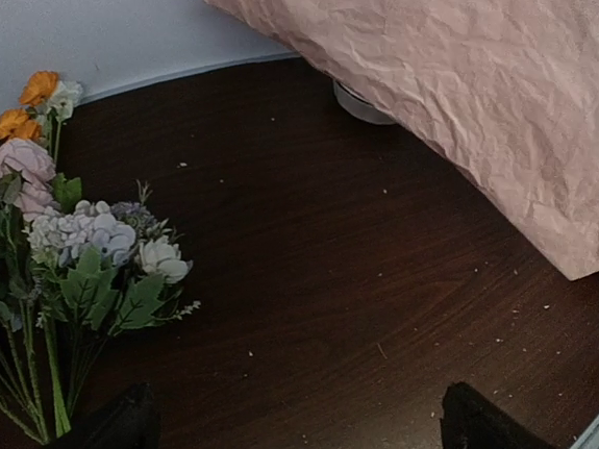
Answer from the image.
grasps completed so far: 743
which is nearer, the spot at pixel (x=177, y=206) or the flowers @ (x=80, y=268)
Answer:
The flowers @ (x=80, y=268) is in front.
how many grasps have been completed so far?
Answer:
743 grasps
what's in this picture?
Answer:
a dark wooden surface with a bunch of flowers on the left and a crumpled pinkish sheet of paper at the top right, partly covering a round object.
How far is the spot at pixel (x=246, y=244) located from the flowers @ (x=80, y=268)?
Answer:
Around 177 millimetres.
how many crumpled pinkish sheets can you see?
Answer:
there's one crumpled pinkish sheet.
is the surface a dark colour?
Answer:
yes, dark brown
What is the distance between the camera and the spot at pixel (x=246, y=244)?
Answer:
The spot at pixel (x=246, y=244) sits about 369 millimetres away.
